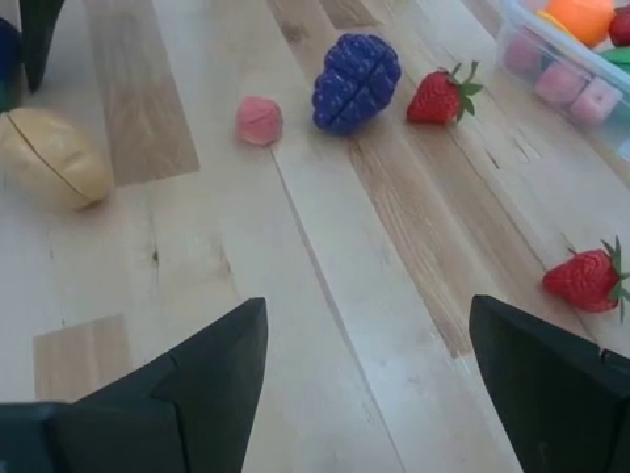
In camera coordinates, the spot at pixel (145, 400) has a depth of 5.9 centimetres.
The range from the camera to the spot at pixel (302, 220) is 23.8 centimetres.
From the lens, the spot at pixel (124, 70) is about 28.8 centimetres away.
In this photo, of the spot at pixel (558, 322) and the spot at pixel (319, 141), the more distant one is the spot at pixel (319, 141).
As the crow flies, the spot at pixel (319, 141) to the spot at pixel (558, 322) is 17.2 centimetres.
